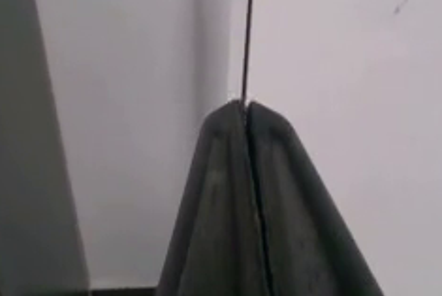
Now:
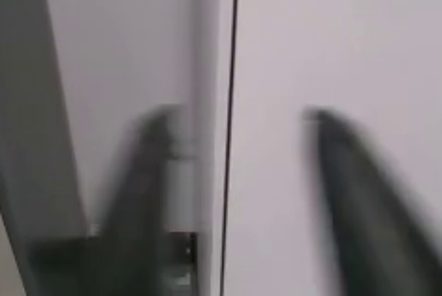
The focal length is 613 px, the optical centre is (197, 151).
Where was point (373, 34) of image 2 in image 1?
[376, 164]
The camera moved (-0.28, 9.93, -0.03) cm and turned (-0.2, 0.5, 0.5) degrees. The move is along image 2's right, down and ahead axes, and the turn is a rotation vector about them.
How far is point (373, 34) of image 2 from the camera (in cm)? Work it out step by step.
Same point in image 1: (376, 164)
Lens distortion: small
Corrected for the turn = (376, 164) rotated by (0.2, -0.5, -0.5) degrees = (370, 160)
Parallax in y = 160 - 34 = 126 px
Pixels from centre = 160 - 151 = 9 px
Depth = (focal length * move down - pixels from centre * move ahead) / parallax = (613 * 9.93 - 9 * (-0.03)) / 126 = (6087.09 - (-0.27)) / 126 = 6087.36 / 126 = 48.3 cm
